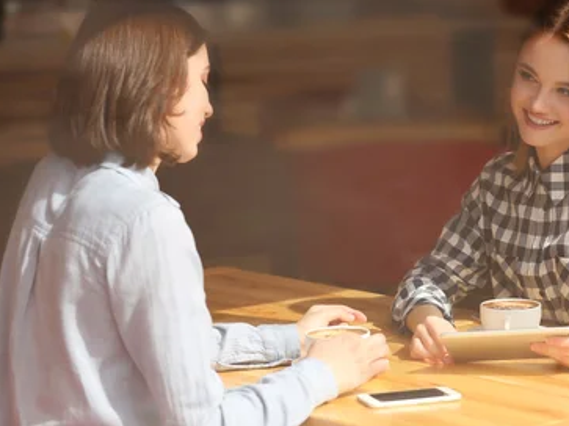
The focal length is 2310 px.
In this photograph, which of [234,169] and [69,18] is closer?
[69,18]

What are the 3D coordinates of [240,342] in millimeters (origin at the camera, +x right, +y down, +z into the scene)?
(-75, 220, 3920)

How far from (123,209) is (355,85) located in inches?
62.6

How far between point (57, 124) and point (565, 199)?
1225 mm

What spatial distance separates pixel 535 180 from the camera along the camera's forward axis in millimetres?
4544

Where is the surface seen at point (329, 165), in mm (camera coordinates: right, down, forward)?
(102, -107, 5176)

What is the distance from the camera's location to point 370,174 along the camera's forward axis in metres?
5.27

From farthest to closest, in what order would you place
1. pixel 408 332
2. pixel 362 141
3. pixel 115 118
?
1. pixel 362 141
2. pixel 408 332
3. pixel 115 118

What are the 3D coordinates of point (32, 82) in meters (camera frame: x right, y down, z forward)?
(-0.42, -0.22, 3.88)

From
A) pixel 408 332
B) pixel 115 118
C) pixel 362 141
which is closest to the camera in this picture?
pixel 115 118

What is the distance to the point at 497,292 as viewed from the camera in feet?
15.2

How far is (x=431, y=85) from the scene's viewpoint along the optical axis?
5.10 m

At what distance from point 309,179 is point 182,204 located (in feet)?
2.65

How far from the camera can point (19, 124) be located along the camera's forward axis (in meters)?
3.89

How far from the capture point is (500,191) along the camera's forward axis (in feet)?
15.4

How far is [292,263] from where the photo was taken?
4.91m

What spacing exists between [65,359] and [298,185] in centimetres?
172

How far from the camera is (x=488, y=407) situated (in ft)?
11.4

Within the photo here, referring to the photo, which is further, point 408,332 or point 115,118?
point 408,332

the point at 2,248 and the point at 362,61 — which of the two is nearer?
the point at 2,248

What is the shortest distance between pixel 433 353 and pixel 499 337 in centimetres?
23

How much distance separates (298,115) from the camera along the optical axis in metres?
4.76

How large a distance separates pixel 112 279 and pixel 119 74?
14.4 inches
